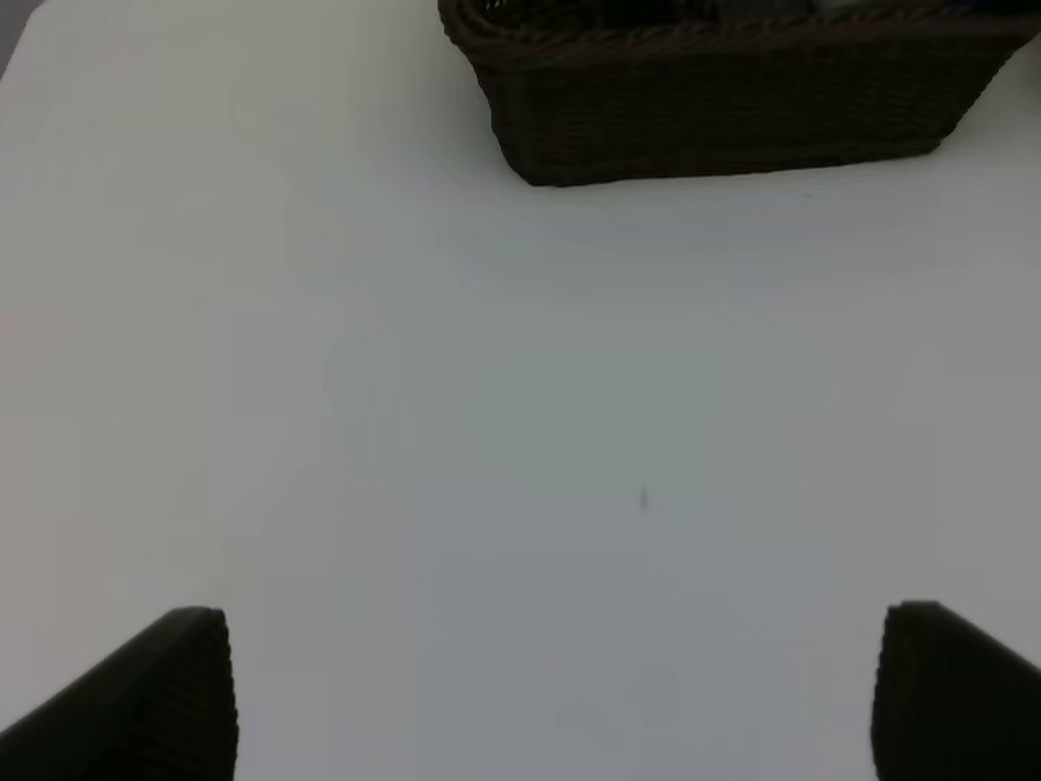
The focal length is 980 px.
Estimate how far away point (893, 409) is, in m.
0.447
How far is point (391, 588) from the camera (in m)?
0.398
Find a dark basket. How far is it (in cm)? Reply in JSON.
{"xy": [716, 116], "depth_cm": 48.2}
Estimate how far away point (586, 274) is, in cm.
49.2
